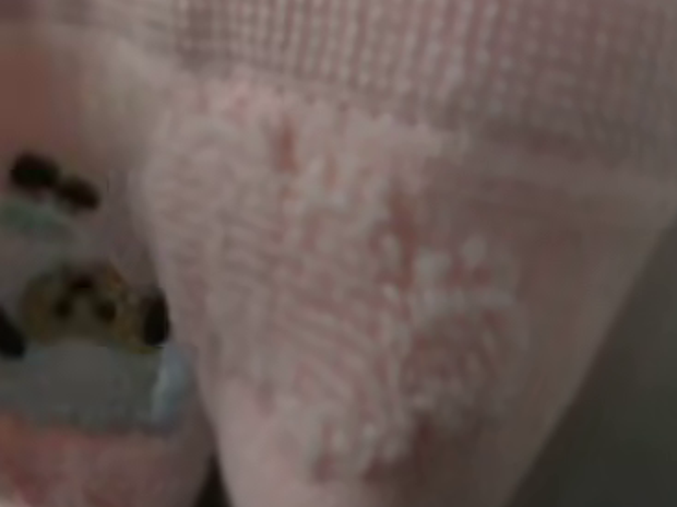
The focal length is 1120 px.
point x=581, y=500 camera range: 11.2 centimeters
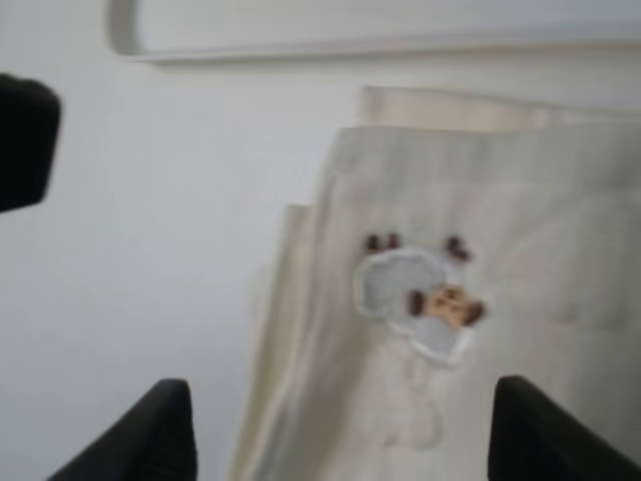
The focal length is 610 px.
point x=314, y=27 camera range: 23.8 centimeters
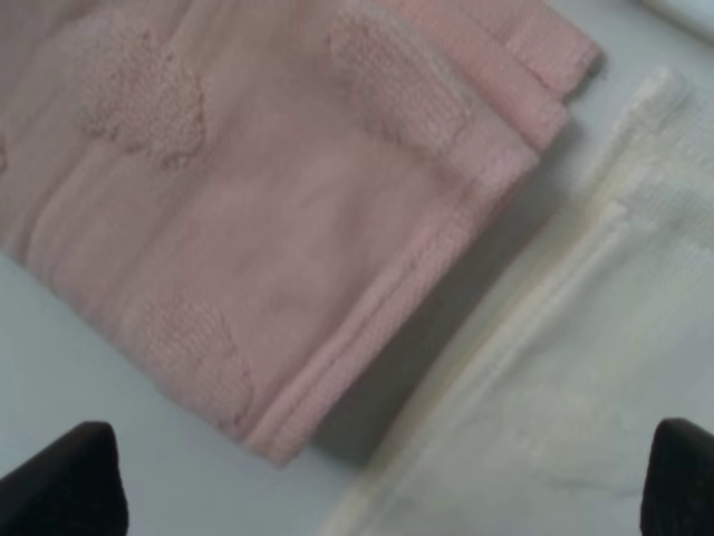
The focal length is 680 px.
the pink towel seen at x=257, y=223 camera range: 16.8 centimeters
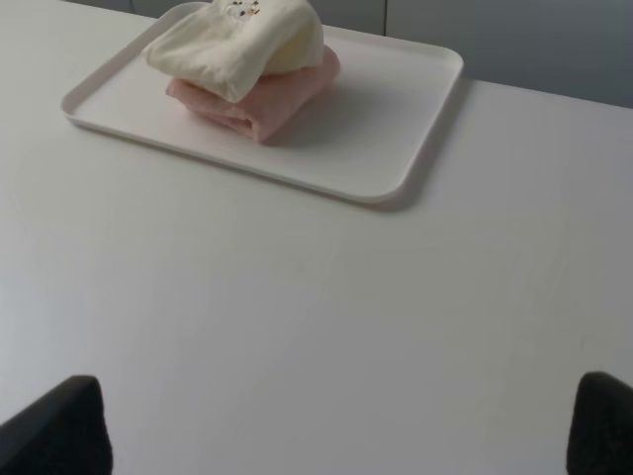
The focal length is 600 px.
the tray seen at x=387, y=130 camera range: 54.0 centimeters
